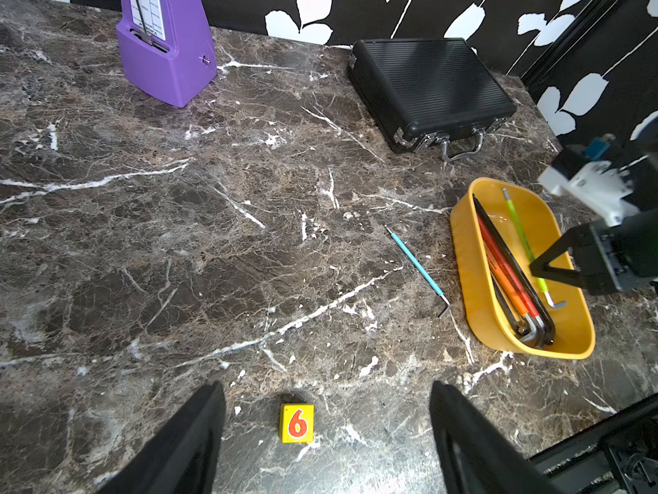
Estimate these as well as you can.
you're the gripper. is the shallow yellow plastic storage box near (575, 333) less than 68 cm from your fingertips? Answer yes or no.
yes
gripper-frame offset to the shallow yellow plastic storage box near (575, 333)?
33.3 cm to the right, 18.9 cm down and 22.2 cm forward
